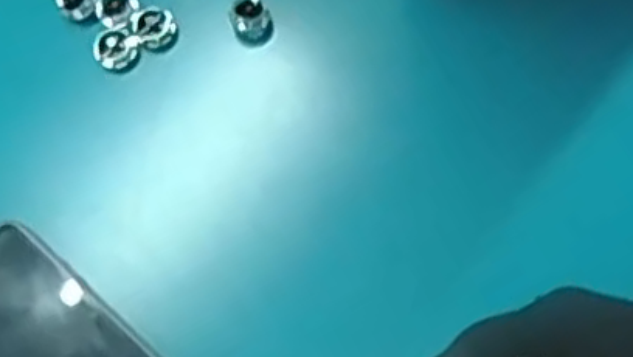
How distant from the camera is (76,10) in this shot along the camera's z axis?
0.609 m

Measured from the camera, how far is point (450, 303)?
1.950ft

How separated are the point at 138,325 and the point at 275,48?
0.630 ft

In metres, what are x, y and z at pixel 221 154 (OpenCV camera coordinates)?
(-0.060, -0.015, 0.598)

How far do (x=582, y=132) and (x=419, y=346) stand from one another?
173 millimetres

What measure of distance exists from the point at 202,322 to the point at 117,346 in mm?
65

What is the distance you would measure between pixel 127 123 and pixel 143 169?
32 mm

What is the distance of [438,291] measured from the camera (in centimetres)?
59.6

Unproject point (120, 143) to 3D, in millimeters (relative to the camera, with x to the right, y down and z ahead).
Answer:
(-124, -22, 601)

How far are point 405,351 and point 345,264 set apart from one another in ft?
0.218

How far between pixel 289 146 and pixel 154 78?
9.7 centimetres

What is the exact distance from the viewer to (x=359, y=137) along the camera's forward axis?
60.4 cm

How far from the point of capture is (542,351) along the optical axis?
14.44 inches

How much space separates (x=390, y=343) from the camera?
59.3 centimetres

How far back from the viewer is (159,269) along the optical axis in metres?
0.583

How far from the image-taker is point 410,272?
598mm

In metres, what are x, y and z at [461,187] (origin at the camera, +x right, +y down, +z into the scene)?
(0.094, 0.006, 0.601)

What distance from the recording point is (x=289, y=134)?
0.601 meters
